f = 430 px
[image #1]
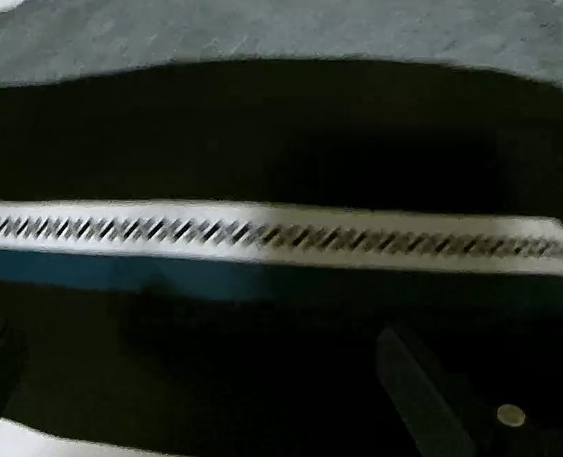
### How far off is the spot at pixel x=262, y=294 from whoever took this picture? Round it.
~17 cm

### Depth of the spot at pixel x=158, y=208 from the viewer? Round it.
~18 cm

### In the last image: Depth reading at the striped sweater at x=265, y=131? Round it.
~18 cm

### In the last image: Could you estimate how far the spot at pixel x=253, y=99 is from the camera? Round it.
~19 cm

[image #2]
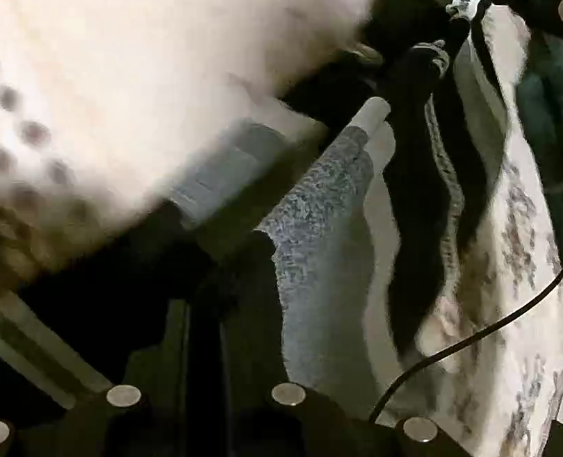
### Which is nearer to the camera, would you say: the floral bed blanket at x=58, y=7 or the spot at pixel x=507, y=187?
the floral bed blanket at x=58, y=7

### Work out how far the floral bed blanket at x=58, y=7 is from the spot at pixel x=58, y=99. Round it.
~5 cm

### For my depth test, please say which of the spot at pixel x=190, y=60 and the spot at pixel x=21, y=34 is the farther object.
the spot at pixel x=190, y=60

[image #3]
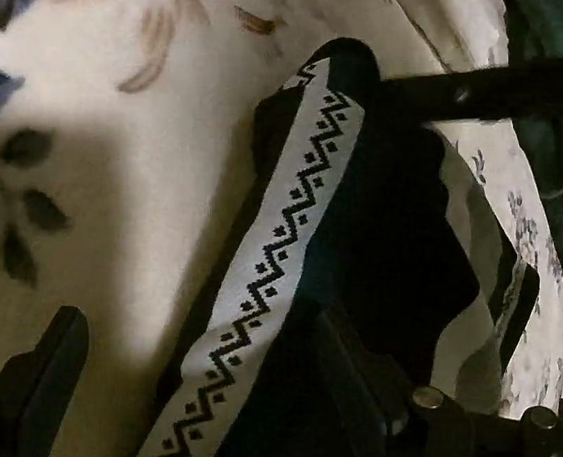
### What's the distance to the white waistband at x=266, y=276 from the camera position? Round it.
~14 cm

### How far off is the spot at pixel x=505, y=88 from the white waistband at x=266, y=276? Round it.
~16 cm

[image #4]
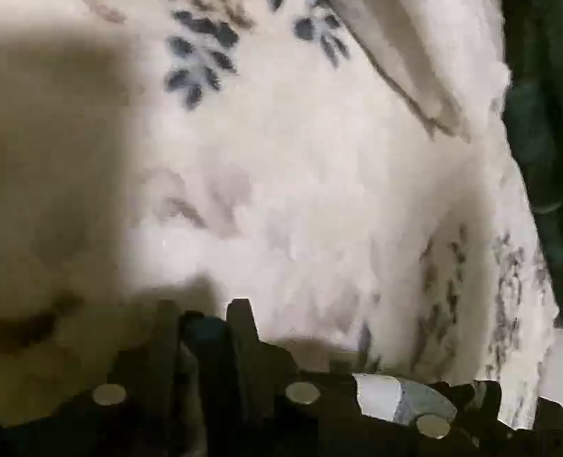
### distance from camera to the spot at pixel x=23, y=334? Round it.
~10 cm

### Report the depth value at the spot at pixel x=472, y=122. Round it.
~26 cm

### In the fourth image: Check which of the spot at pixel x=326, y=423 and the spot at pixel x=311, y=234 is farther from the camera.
the spot at pixel x=311, y=234

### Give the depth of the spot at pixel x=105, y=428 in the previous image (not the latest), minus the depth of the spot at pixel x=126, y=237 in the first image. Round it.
-6 cm

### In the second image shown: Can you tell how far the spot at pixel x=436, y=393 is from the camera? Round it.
~37 cm

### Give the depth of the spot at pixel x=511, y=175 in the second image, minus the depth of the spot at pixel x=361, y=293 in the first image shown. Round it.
43 cm

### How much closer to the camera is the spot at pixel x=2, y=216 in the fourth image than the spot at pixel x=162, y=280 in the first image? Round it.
8 cm

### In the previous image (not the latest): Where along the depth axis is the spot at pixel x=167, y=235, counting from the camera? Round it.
~15 cm

